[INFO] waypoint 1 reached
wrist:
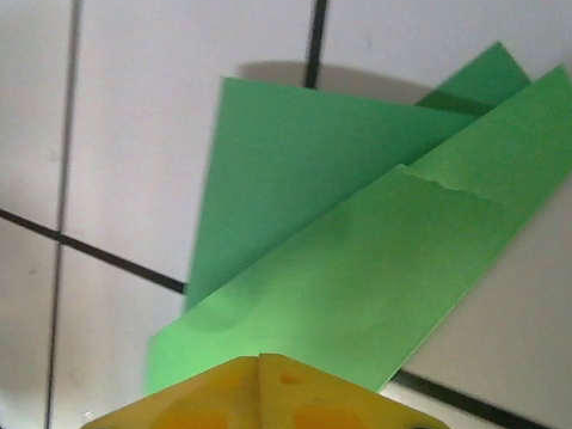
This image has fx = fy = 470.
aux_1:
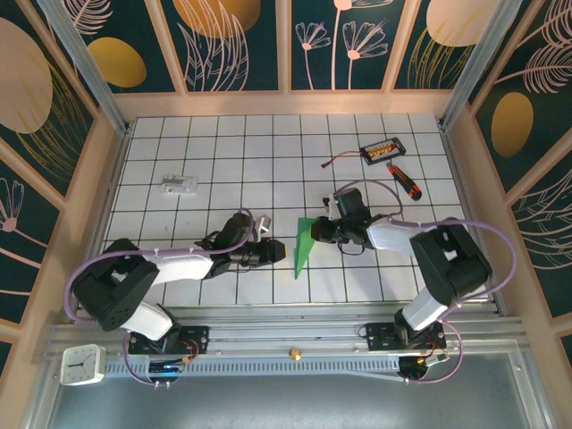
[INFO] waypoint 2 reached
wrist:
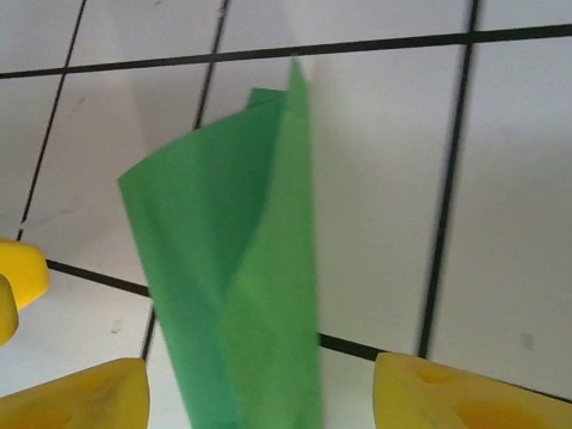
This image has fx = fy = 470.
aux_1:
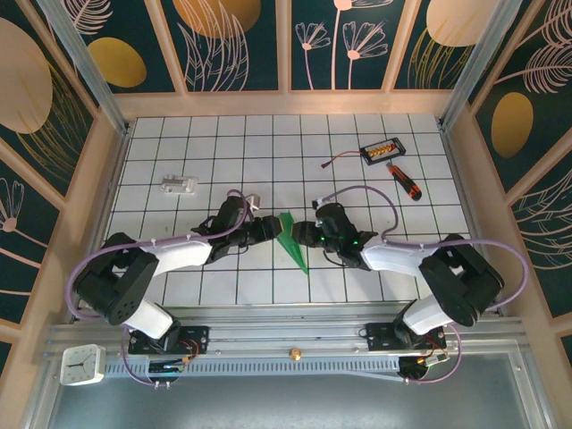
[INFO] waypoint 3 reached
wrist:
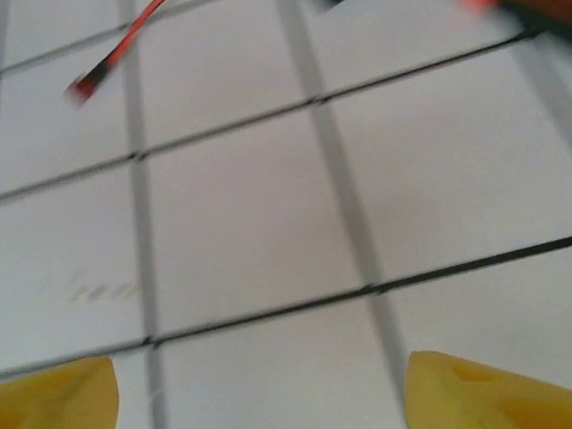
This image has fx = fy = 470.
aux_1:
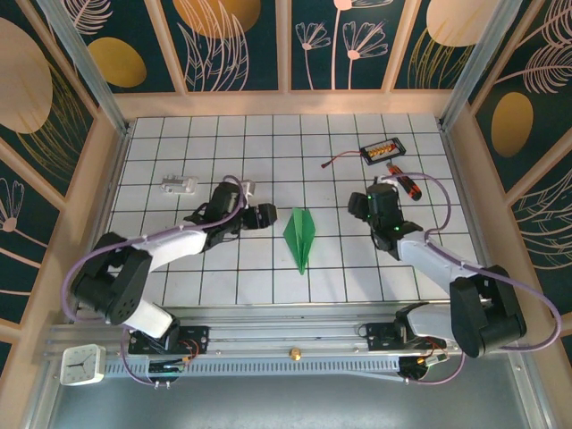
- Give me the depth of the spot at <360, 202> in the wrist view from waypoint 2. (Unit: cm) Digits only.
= 15.4
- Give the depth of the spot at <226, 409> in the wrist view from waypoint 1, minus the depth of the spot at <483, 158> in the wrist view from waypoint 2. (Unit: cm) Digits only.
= -7.0
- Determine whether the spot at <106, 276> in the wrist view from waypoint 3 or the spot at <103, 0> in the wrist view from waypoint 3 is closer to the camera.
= spot at <106, 276> in the wrist view from waypoint 3
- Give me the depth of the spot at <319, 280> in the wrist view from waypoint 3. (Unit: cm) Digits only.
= 20.4
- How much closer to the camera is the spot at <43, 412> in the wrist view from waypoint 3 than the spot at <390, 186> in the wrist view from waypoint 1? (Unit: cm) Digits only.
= 3.1
